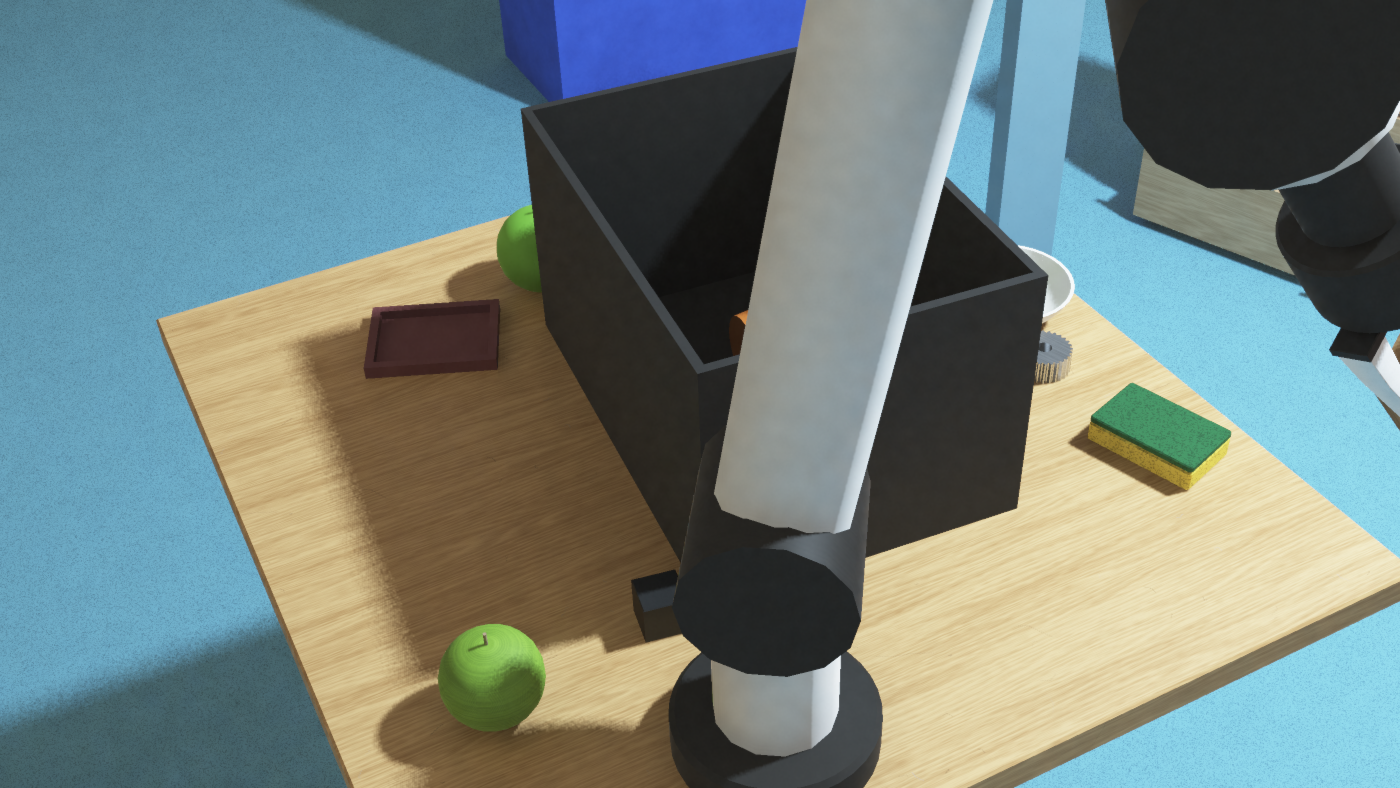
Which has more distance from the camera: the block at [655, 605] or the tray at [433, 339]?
The tray
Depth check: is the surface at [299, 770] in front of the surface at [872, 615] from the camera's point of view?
No
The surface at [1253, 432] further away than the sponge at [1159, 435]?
Yes
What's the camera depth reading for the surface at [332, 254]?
2.89m
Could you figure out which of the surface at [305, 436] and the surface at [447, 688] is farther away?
The surface at [305, 436]
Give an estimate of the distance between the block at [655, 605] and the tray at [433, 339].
0.41m
